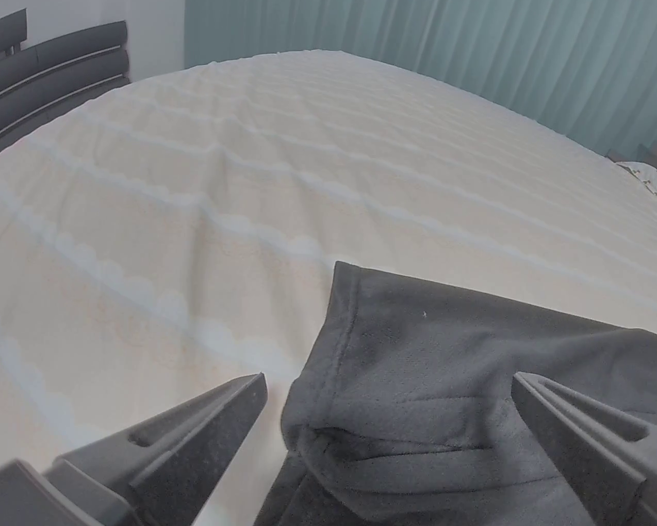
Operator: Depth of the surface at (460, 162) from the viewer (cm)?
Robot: ~31.7 centimeters
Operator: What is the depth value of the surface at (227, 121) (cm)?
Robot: ~29.7 centimeters
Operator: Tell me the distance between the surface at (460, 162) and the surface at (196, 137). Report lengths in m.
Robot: ~0.325 meters
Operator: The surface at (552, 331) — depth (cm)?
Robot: ~13.4 centimeters
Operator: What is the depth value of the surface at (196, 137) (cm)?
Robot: ~26.3 centimeters
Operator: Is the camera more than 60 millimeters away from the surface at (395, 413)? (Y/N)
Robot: Y
